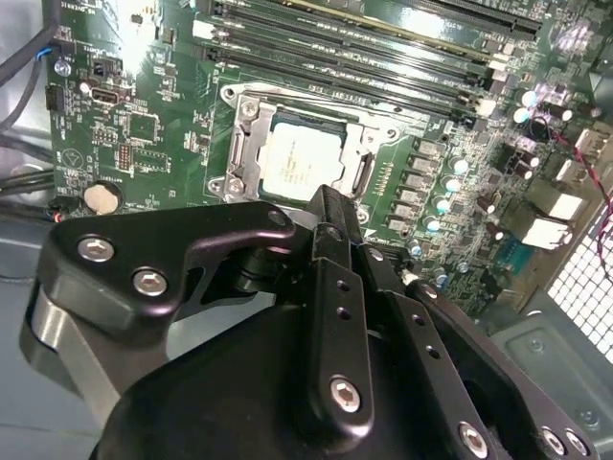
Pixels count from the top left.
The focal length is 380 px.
(1) distance from camera to pixel (113, 354)?
Solution: 6.6 centimeters
(2) Work out which of pixel (426, 267) and pixel (362, 410) is closer to the camera.
Solution: pixel (362, 410)
(3) does pixel (321, 329) exceed 4 centimeters in distance from the camera
Write 1 for yes and 0 for no.
Solution: 1
(4) How far is pixel (81, 162) from me, looking through this camera?
Solution: 22.8 centimeters
